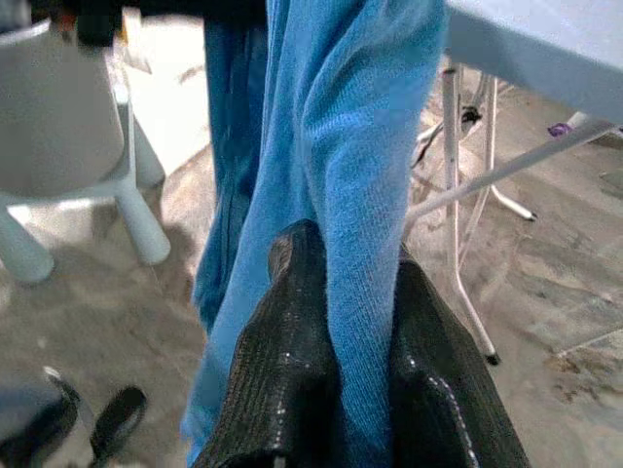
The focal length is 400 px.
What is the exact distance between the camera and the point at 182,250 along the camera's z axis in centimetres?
93.2

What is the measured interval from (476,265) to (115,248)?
2.922 ft

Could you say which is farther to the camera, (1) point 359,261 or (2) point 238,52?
(2) point 238,52

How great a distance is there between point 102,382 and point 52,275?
0.27 meters

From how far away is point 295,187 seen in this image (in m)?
0.10

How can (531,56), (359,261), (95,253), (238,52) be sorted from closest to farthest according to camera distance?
(359,261) → (238,52) → (531,56) → (95,253)

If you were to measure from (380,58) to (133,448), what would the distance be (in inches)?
33.35

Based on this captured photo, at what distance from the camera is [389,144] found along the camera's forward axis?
0.202 ft

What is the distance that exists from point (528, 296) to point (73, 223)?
3.688 feet

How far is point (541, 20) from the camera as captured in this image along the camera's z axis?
0.30 metres

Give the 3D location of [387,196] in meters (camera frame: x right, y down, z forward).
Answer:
(0.012, -0.005, 0.061)

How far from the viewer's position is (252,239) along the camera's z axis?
0.376 feet

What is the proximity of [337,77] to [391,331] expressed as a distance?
0.136ft

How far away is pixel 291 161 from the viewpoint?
10.1cm

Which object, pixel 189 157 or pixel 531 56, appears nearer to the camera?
pixel 531 56

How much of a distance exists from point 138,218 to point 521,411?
894mm

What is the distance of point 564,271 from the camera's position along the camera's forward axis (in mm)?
1049

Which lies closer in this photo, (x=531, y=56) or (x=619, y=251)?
(x=531, y=56)

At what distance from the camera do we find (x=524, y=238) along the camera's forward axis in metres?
1.09

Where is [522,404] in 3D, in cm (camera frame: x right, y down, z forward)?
(45.5, 37.3, 84.5)

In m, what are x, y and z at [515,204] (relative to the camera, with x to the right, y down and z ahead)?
(0.584, -0.074, 1.121)

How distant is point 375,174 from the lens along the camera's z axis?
61mm

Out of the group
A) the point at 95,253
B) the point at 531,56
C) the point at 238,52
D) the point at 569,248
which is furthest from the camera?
the point at 569,248
